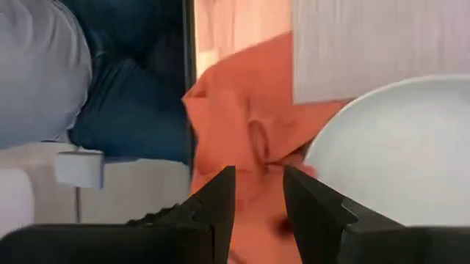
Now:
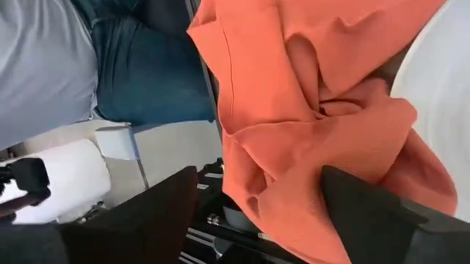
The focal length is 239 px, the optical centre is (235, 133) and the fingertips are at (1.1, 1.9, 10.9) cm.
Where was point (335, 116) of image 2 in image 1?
[274, 173]
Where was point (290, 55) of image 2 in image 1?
[250, 131]
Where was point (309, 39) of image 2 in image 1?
[262, 125]
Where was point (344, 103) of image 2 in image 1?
[279, 167]
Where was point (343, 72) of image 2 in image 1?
[279, 148]
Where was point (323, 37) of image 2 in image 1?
[270, 125]
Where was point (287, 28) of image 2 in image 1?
[250, 116]
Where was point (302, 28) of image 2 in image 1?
[259, 118]
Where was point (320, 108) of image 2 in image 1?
[265, 167]
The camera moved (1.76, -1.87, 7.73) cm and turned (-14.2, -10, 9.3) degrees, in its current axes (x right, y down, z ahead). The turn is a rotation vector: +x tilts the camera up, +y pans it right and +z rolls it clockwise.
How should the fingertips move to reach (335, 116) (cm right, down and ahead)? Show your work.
In image 1: (274, 173)
Lens distortion: small
Corrected for the turn = (274, 173) rotated by (14.2, 10, -9.3) degrees = (320, 103)
Shift in x = 320 - 335 = -15 px
Pixels from centre = 320 - 235 = 85 px
Depth = (focal length * move right - pixels from centre * move ahead) / shift = (239 * 1.76 - 85 * 7.73) / (-15) = (420.64 - 657.05) / (-15) = -236.41 / (-15) = 15.8 cm
Right of the camera = (x - centre x) * depth / focal length = (335 - 235) * 15.8 / 239 = 6.6 cm
Down from the camera = (y - centre y) * depth / focal length = (116 - 133) * 15.8 / 239 = -1.1 cm
From the fingertips = (right, down, depth) - fingertips = (6.6, -1.1, 15.8) - (1.1, 1.9, 10.9) = (5.5, -3.0, 4.9) cm
Between the fingers? no
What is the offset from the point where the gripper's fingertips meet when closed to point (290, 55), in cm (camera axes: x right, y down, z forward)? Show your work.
In image 1: (250, 131)
Lens distortion: small
Corrected for the turn = (250, 131) rotated by (14.2, 10, -9.3) degrees = (289, 63)
Shift in y = 63 - 55 = 8 px, too small to triangulate
Depth by eye ≈ 15.0 cm
Right of the camera = (x - centre x) * depth / focal length = (290 - 235) * 15.0 / 239 = 3.5 cm
Down from the camera = (y - centre y) * depth / focal length = (55 - 133) * 15.0 / 239 = -4.9 cm
From the fingertips = (right, down, depth) - fingertips = (3.5, -4.9, 15.0) - (1.1, 1.9, 10.9) = (2.4, -6.8, 4.1) cm
Between the fingers? no
